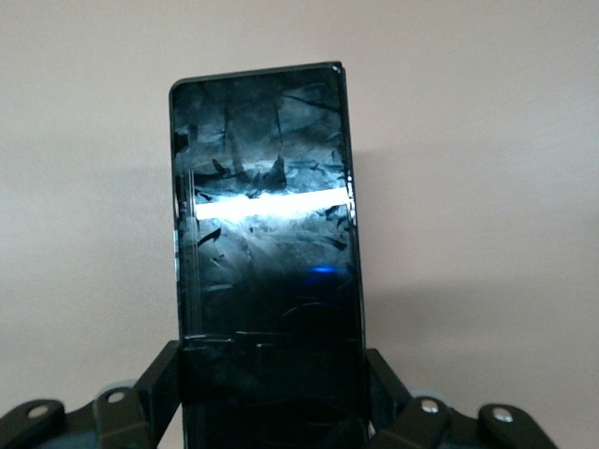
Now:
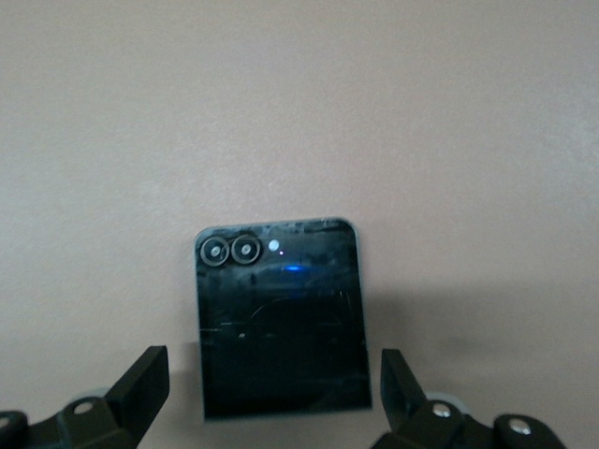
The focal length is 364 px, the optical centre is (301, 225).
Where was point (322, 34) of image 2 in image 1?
hidden
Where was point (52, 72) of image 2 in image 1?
[47, 127]
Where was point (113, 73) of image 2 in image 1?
[95, 130]
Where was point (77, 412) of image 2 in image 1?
on the gripper
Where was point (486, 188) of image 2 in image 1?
[376, 228]
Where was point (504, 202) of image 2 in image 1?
[389, 239]
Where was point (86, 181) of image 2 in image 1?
[73, 213]
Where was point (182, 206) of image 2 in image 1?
[146, 235]
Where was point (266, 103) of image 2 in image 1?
hidden
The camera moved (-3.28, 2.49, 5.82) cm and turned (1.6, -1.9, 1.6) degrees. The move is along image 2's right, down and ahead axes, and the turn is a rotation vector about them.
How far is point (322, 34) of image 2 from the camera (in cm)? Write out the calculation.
Match in image 1: hidden, so can't triangulate
Estimated depth ≈ 18.0 cm
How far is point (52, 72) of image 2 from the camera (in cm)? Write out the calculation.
Match in image 1: (47, 127)
Lens distortion: small
Without the rotation = (47, 127) rotated by (-1.6, 1.9, -1.6) degrees = (64, 147)
Shift in y = 147 - 72 = 75 px
Pixels from centre = 147 - 225 = -78 px
Depth = (focal length * move down - pixels from centre * move ahead) / shift = (364 * 2.49 - (-78) * 5.82) / 75 = (906.36 - (-453.96)) / 75 = 1360.32 / 75 = 18.1 cm
